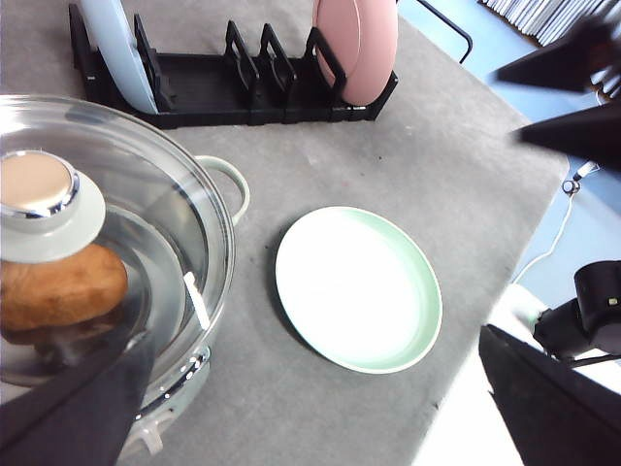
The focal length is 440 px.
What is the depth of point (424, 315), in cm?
53.2
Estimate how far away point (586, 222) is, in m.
2.374
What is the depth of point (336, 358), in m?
0.451
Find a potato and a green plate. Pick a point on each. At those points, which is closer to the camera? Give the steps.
Potato: pixel (76, 288), depth: about 31.1 cm
Green plate: pixel (359, 290), depth: about 52.0 cm
Depths: 31.1 < 52.0
Closer: potato
